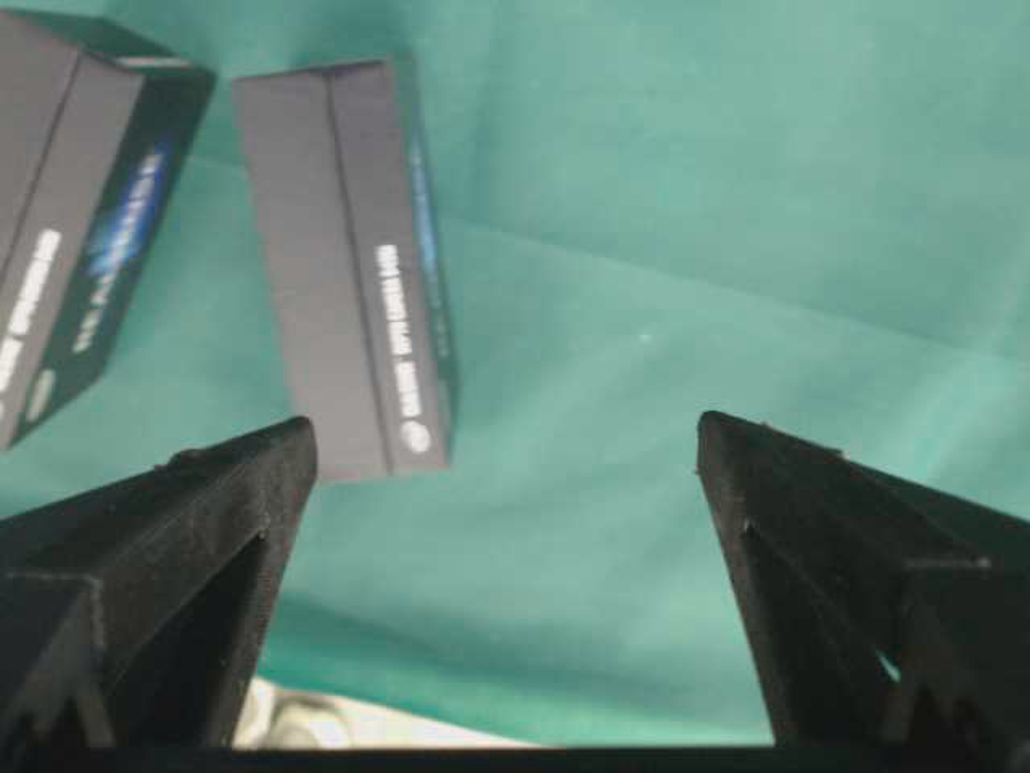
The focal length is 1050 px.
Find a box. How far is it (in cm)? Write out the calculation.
Position in the image: (330, 132)
Endpoints: (320, 68), (381, 476)
Size in the image = sqrt((381 - 320)^2 + (476 - 68)^2) = 413 px
True size: about 14.1 cm
Depth = focal length * true size / size in the image = 1050 * 14.1 / 413 = 35.8 cm
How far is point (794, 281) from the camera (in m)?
0.450
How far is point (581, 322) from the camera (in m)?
0.456
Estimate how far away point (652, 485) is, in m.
0.481
